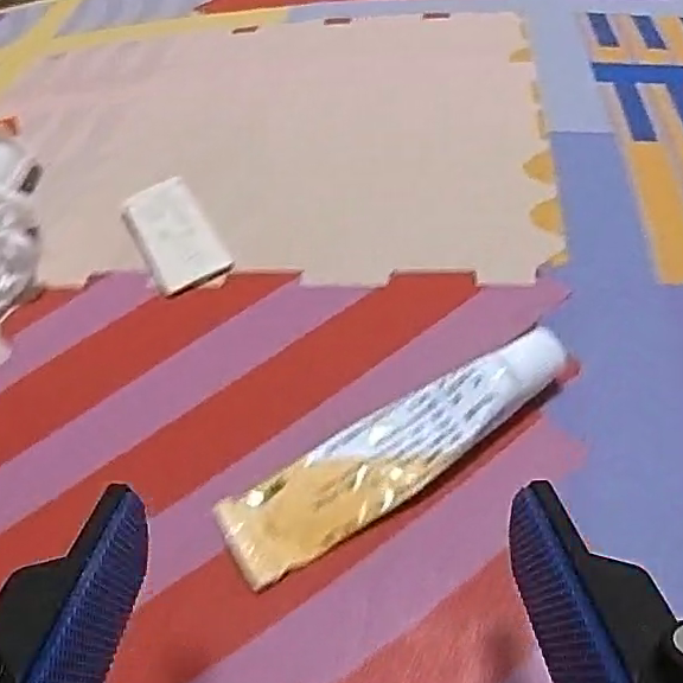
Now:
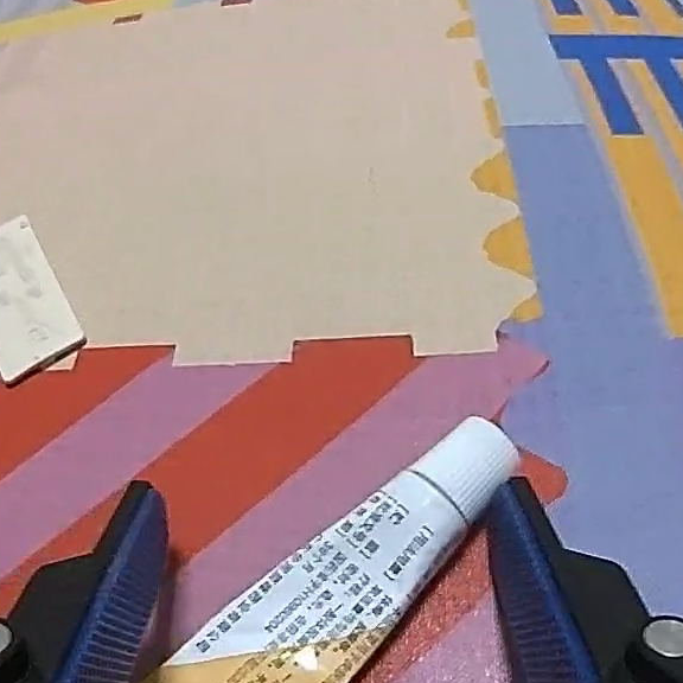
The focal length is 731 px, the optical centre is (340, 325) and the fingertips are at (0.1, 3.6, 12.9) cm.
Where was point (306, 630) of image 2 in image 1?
[402, 447]
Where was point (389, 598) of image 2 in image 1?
[462, 433]
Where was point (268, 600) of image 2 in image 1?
[375, 429]
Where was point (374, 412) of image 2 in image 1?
[447, 320]
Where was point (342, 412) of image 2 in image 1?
[424, 319]
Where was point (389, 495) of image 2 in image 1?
[460, 362]
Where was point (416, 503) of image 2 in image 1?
[489, 375]
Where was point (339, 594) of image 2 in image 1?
[428, 428]
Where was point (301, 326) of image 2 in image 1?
[396, 261]
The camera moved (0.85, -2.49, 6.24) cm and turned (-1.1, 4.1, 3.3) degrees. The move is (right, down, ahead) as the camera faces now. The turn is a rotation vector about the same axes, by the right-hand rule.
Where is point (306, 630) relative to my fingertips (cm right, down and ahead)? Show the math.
In image 1: (402, 447)
Lens distortion: too large to triangulate
Depth: about 11.1 cm
Right of the camera: about -0.5 cm
Down from the camera: about 4.9 cm
Offset = (right, down, depth) - fingertips = (-0.5, 4.9, 11.1) - (0.1, 3.6, 12.9) = (-0.6, 1.3, -1.8) cm
Between the fingers? yes
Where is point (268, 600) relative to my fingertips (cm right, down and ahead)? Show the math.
In image 1: (375, 429)
Lens distortion: too large to triangulate
Depth: about 11.5 cm
Right of the camera: about -1.2 cm
Down from the camera: about 4.6 cm
Offset = (right, down, depth) - fingertips = (-1.2, 4.6, 11.5) - (0.1, 3.6, 12.9) = (-1.3, 1.0, -1.4) cm
Between the fingers? yes
